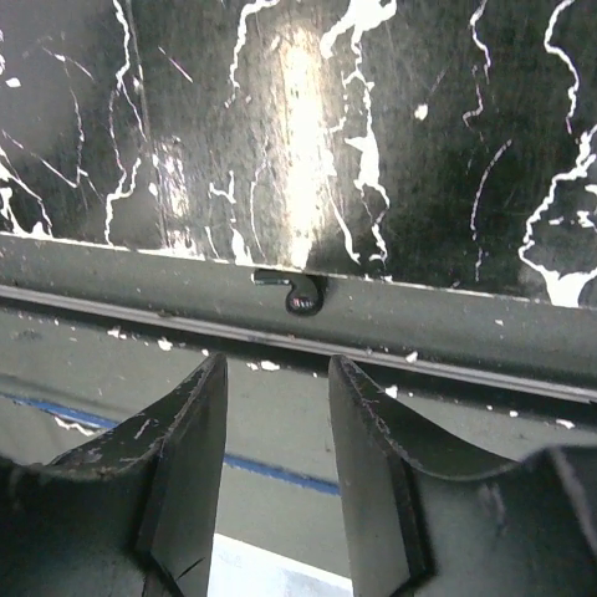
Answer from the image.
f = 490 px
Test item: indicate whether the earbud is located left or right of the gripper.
right
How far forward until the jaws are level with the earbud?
3.9 cm
